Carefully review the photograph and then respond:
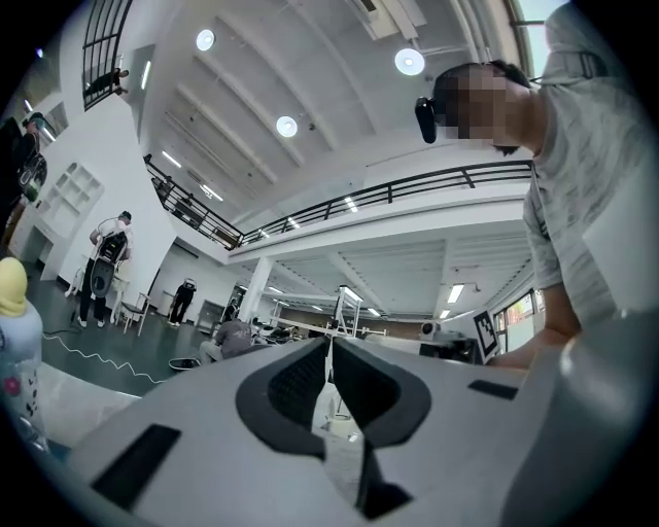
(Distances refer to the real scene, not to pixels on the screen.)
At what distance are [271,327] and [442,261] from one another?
3.38 meters

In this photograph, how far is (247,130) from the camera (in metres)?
4.10

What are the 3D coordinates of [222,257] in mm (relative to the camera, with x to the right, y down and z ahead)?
(-3524, -128, 4566)

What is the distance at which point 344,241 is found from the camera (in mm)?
2281

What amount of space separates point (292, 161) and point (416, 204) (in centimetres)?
513.7

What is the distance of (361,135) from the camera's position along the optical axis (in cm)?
385.2

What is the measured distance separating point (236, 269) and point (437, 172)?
6.72 metres

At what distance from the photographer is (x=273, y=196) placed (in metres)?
5.56

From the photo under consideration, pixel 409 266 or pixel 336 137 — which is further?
pixel 336 137

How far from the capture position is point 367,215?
2.13 metres

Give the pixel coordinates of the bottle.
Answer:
[15,330]

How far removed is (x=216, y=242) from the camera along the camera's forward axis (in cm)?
487.8

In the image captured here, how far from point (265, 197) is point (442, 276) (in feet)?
21.66

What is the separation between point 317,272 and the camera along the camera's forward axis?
14.108ft

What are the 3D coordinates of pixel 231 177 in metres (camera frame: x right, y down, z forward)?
(-4.381, -3.768, 5.766)

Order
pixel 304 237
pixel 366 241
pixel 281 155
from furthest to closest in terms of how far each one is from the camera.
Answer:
pixel 281 155
pixel 304 237
pixel 366 241

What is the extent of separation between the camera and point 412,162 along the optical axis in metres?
2.84
